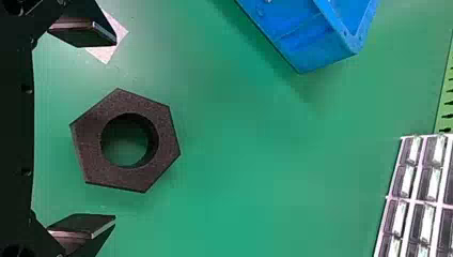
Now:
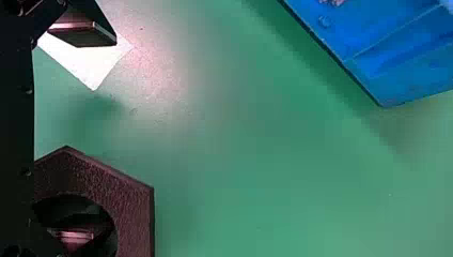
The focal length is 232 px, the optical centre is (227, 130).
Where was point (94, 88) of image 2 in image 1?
[106, 62]
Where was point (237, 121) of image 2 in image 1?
[203, 84]
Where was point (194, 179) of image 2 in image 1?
[178, 122]
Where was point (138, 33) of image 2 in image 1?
[130, 21]
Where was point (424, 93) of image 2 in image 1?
[319, 65]
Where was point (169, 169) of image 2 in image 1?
hidden
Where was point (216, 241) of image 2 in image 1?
[194, 159]
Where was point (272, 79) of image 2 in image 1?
[225, 54]
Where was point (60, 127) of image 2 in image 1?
[88, 90]
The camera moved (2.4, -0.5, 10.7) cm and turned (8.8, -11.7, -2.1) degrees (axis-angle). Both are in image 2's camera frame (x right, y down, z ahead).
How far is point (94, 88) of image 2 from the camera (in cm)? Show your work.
In image 1: (106, 62)
Lens distortion: small
Corrected for the turn = (106, 62) rotated by (-8.8, 11.7, 2.1) degrees = (166, 100)
Disparity in x = 166 - 94 = 72 px
Pixels from centre = 166 - 227 = -61 px
Depth = (focal length · move right - pixels from centre · move ahead) / disparity = (232 · 2.4 - (-61) · 10.7) / 72 = (556.8 - (-652.7)) / 72 = 1209.5 / 72 = 16.8 cm
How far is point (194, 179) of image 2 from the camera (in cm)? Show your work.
In image 1: (178, 122)
Lens distortion: small
Corrected for the turn = (178, 122) rotated by (-8.8, 11.7, 2.1) degrees = (226, 157)
Disparity in x = 226 - 194 = 32 px
Pixels from centre = 226 - 227 = -1 px
Depth = (focal length · move right - pixels from centre · move ahead) / disparity = (232 · 2.4 - (-1) · 10.7) / 32 = (556.8 - (-10.7)) / 32 = 567.5 / 32 = 17.7 cm
